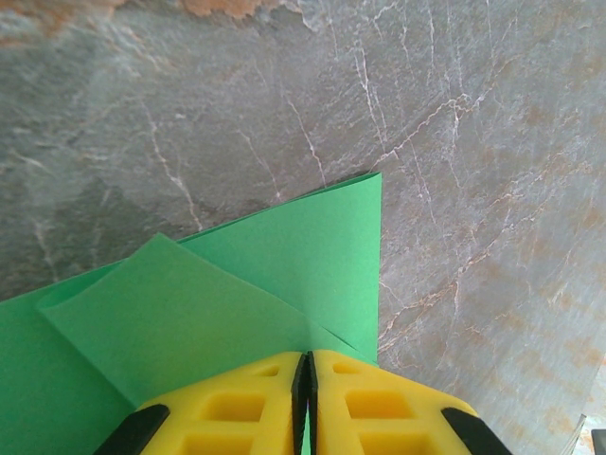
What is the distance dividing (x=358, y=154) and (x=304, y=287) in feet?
0.106

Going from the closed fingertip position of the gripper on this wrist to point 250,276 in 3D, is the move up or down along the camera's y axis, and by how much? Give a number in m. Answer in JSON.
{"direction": "up", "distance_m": 0.025}

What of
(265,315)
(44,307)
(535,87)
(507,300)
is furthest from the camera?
(507,300)

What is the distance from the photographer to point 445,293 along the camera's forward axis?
0.134 metres

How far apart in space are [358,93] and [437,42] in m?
0.029

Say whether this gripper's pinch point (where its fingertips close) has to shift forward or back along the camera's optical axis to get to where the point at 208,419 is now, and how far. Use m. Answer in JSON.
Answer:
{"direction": "back", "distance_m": 0.029}

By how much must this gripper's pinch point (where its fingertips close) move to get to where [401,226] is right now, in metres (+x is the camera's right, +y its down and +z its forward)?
(0.027, -0.035, 0.009)

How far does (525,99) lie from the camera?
12.9cm

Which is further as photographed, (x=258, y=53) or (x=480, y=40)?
(x=480, y=40)

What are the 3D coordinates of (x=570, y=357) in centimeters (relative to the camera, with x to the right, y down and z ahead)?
(25.1, 11.9, 34.1)

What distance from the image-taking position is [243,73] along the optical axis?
2.41 inches

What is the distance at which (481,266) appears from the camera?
14.7 cm

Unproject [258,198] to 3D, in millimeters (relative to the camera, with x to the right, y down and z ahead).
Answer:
(-7, -6, 70)

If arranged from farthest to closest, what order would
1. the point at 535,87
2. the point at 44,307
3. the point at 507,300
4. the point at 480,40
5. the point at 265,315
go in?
the point at 507,300
the point at 535,87
the point at 480,40
the point at 265,315
the point at 44,307

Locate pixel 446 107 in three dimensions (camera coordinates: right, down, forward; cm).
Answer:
(4.0, -3.3, 10.0)

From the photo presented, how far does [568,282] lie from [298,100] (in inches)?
10.40

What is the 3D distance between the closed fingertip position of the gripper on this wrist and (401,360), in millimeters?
49

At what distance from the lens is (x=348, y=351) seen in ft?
0.335

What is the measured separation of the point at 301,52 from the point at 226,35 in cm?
1.5

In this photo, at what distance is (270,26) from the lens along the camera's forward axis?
0.202 ft

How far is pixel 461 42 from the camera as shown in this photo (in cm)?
9.6

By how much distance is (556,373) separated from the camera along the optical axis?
0.322 meters

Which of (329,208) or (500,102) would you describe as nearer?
(329,208)

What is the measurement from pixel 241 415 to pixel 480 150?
0.104 m

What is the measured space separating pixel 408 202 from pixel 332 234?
30mm

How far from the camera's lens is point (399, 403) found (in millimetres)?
66

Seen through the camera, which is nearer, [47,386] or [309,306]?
[47,386]
